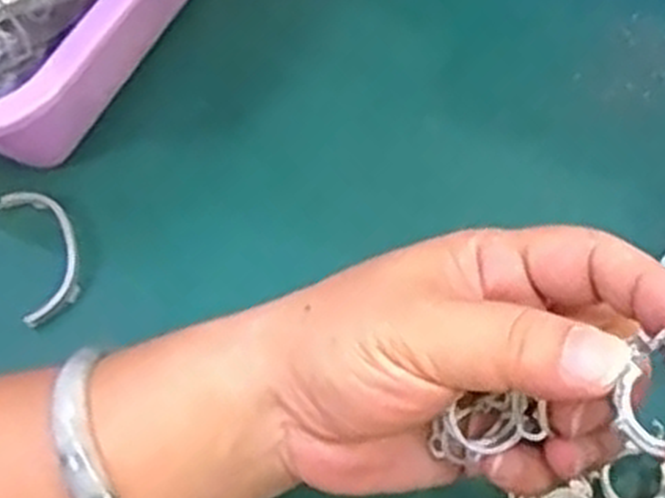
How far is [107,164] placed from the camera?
17.14 inches

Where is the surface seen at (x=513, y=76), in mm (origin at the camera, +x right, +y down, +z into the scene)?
(86, -82, 433)

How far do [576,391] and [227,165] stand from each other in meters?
0.240

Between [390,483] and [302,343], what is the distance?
0.054m

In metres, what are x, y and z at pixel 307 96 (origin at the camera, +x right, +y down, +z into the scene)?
(-0.011, -0.072, 0.438)

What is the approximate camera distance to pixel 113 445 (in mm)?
274

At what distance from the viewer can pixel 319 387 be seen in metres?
0.251

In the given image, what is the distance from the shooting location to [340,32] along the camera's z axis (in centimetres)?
45.6

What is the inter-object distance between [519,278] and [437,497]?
118mm

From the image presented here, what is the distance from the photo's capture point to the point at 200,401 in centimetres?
27.1

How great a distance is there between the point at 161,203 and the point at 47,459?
16.6 cm

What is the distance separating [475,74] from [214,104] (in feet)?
0.406

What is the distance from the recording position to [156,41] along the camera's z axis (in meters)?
0.460

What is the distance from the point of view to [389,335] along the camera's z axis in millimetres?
241

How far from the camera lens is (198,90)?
1.464ft

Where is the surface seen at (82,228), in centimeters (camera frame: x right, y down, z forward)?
(-10.7, -1.0, 41.6)

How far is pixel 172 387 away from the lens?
27.5 centimetres
